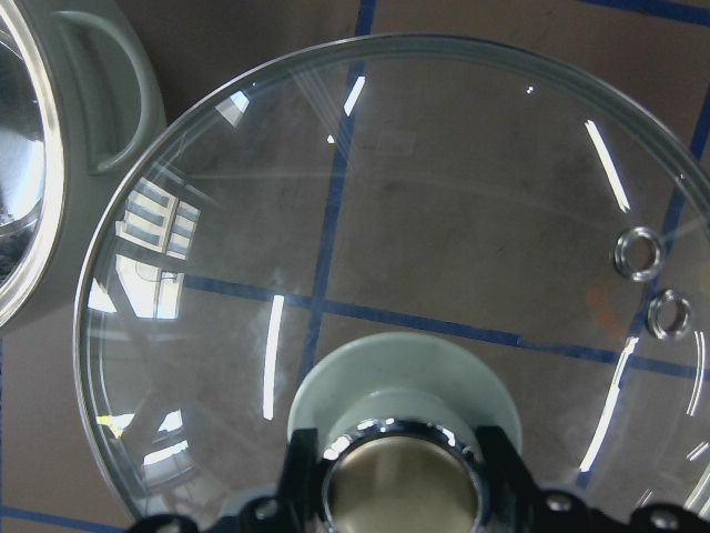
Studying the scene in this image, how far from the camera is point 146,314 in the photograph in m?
0.215

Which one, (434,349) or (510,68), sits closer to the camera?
(434,349)

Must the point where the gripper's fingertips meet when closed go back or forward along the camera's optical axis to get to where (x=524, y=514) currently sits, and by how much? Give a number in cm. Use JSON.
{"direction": "back", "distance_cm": 4.7}

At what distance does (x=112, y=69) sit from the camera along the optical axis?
24.9 cm

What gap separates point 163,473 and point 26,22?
0.196 meters

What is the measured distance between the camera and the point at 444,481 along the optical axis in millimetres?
130

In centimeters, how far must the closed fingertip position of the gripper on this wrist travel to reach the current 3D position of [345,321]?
20.1

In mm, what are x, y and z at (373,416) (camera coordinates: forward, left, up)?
(139, -3, -42)

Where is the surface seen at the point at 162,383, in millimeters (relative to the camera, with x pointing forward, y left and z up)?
(222, 86, -52)

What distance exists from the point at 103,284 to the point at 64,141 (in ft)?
0.230

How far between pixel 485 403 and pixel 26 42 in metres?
0.230

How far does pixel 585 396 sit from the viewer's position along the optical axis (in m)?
0.358

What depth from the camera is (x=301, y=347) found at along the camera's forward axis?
0.336 m

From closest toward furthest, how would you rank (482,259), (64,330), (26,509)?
(482,259) → (64,330) → (26,509)

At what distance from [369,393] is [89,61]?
0.664ft

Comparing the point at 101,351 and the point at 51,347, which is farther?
the point at 51,347

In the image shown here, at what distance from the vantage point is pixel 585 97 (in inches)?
7.41

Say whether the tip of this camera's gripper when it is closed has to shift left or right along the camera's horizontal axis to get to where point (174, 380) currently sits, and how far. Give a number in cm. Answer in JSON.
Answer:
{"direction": "left", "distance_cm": 9.4}

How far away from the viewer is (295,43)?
339 millimetres

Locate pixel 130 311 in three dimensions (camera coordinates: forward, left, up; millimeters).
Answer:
(209, 94, -20)

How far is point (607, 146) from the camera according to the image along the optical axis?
0.205 m

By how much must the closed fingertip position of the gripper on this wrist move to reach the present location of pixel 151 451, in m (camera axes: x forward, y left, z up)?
(0.055, 0.099, -0.019)

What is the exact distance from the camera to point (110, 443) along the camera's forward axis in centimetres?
20.5

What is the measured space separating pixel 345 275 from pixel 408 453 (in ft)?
0.733

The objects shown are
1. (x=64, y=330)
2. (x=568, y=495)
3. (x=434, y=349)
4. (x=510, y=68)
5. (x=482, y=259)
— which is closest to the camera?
(x=568, y=495)

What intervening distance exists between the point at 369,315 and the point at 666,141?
0.217 metres
